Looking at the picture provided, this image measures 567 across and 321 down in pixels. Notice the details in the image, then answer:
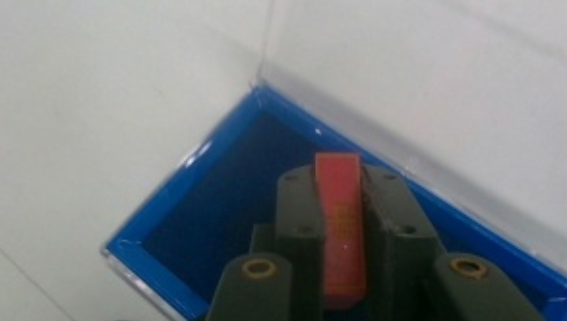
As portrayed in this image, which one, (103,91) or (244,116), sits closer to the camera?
(244,116)

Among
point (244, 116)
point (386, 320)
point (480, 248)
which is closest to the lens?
point (386, 320)

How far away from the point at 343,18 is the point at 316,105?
0.050 m

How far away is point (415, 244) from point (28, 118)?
0.576ft

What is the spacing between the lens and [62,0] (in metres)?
0.214

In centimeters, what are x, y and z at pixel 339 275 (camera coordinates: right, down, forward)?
(1.2, 2.5, 9.0)

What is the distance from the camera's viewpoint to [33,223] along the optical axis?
163 millimetres

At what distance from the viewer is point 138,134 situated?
0.582 ft

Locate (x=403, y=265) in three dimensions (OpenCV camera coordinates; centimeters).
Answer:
(2.2, 1.9, 7.4)

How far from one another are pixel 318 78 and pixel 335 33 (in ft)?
0.086

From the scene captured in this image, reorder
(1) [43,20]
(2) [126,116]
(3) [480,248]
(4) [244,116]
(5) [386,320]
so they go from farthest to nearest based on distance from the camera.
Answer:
(1) [43,20] → (2) [126,116] → (4) [244,116] → (3) [480,248] → (5) [386,320]

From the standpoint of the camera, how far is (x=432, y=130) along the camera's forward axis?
17.1 cm

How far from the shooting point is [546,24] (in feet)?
0.630

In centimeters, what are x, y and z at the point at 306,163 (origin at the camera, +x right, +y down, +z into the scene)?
(0.8, 0.1, 15.1)

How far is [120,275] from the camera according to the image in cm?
15.2

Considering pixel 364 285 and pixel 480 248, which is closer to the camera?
pixel 364 285

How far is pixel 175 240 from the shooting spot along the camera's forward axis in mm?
141

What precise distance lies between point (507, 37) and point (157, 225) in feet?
0.562

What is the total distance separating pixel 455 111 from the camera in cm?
17.4

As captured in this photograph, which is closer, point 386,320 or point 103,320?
point 386,320

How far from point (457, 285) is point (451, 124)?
0.120 metres

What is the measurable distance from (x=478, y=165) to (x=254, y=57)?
0.106 metres

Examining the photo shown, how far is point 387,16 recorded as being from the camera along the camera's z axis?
0.651 ft
